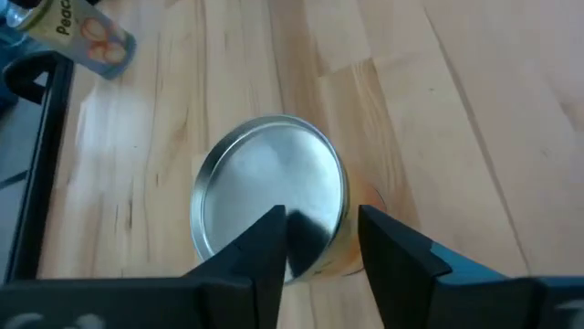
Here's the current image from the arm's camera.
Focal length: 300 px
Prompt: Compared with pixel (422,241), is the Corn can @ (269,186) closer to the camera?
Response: No

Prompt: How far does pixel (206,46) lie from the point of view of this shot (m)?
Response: ~0.296 m

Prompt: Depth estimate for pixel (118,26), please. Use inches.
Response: ~13.7 in

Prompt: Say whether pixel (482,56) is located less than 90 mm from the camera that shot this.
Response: No

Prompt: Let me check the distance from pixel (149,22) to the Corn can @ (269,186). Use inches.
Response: ~13.9 in

